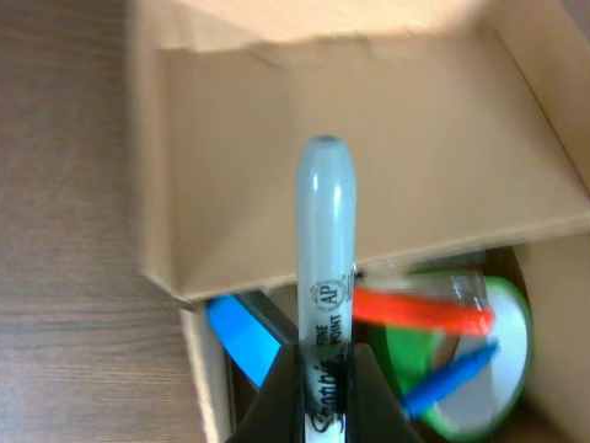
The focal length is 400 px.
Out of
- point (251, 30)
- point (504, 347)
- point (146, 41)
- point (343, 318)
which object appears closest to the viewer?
point (343, 318)

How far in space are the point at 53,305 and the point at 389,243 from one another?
0.21 m

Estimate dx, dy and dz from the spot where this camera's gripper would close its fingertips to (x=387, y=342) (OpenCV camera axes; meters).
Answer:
(0.045, 0.034, 0.124)

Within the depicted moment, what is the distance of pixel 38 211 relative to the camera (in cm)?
24.8

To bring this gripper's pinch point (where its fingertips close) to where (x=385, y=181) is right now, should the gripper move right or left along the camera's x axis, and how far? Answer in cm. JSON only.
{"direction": "right", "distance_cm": 3.5}

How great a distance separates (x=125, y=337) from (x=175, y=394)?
1.89 inches

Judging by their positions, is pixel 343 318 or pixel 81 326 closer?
pixel 343 318

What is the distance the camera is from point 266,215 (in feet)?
0.57

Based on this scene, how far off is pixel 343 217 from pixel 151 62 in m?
0.16

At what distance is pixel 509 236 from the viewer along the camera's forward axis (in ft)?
0.57

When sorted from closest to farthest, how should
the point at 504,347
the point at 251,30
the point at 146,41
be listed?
the point at 146,41, the point at 251,30, the point at 504,347

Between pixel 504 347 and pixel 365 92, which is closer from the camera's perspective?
pixel 365 92

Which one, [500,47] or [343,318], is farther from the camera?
[500,47]

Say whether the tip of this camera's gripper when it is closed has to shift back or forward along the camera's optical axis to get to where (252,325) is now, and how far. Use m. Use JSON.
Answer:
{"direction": "forward", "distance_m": 0.087}

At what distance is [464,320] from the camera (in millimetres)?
175

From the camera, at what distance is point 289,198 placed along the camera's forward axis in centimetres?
17.7

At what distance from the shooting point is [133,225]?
25.4 centimetres

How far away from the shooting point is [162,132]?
0.18 meters

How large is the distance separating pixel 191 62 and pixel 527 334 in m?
0.24

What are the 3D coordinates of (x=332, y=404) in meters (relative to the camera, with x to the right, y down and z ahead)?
(0.008, 0.039, 0.085)

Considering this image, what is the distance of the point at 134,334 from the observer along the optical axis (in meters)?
0.26

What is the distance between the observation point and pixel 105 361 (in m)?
0.26

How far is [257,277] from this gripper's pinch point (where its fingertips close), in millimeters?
70

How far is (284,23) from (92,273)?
18.4cm

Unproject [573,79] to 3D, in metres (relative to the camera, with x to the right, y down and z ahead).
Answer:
(0.134, -0.069, 0.180)

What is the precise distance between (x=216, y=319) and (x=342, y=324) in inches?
4.45

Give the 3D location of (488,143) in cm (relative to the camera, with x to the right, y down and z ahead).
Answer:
(9.7, -3.9, 19.1)
